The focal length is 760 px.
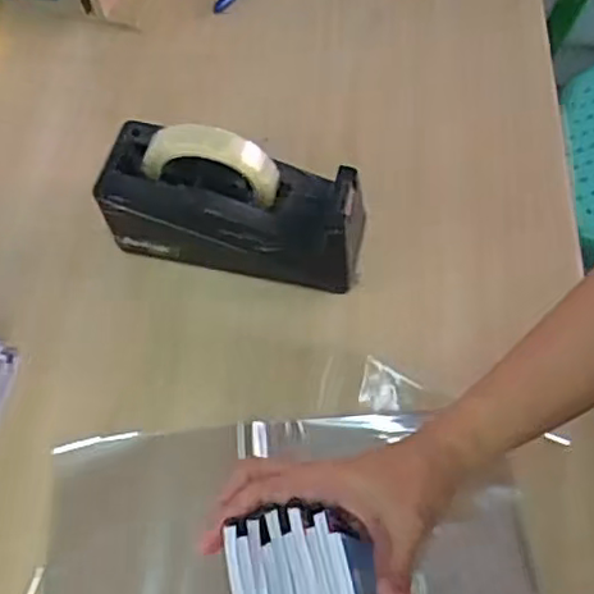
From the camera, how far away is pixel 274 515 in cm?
45.0

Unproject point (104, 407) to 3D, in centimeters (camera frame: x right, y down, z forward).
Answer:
(-15.5, 8.6, 63.3)

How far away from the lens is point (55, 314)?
27.12 inches

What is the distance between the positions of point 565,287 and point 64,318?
457 mm

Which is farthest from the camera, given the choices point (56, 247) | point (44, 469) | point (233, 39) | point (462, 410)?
point (233, 39)

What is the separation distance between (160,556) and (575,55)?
1060mm

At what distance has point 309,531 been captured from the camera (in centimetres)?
44.4

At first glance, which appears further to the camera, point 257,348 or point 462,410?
point 257,348

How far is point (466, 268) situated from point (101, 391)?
13.64 inches

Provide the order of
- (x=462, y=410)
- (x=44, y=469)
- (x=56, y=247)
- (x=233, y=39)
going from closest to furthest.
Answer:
(x=462, y=410) < (x=44, y=469) < (x=56, y=247) < (x=233, y=39)

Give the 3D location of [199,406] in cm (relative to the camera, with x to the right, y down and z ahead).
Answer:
(-7.7, 8.3, 62.3)

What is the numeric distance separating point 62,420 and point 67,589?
0.121 meters

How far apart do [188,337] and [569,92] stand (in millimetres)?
766

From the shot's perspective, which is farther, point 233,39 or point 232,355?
point 233,39

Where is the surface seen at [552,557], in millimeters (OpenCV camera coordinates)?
(177, 177, 564)

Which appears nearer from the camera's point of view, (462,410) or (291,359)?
(462,410)

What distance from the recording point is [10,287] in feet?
2.309

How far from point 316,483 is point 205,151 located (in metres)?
0.254

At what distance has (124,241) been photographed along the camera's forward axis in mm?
668

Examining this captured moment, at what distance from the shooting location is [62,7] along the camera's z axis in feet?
2.735

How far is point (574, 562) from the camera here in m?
0.562

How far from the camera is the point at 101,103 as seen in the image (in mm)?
776

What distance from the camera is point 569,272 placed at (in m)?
0.724
